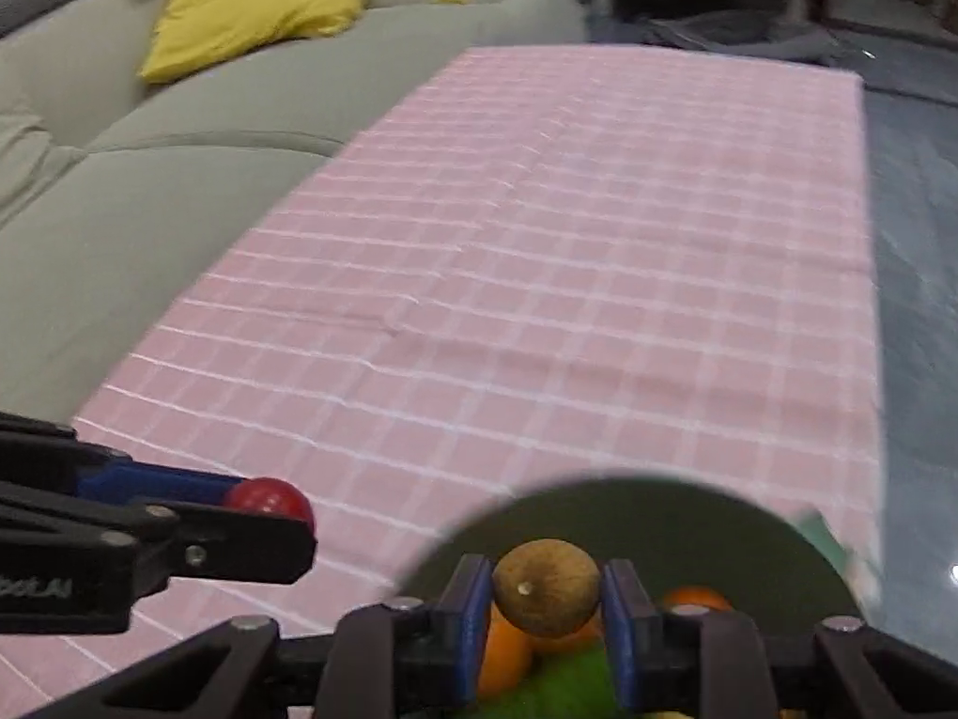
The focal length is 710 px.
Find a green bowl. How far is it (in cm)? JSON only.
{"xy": [687, 533], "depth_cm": 29.7}
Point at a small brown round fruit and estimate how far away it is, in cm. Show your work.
Location: (546, 580)
Endpoints: (546, 539), (546, 637)
Size in pixels = 637 - 539 = 98 px
Physical size ~ 2.1 cm
Distance = focal length * physical size / size in pixels = 710 * 2.1 / 98 = 15.2 cm
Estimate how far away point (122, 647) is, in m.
0.336
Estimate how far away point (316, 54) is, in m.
1.071
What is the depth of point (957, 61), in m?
2.167
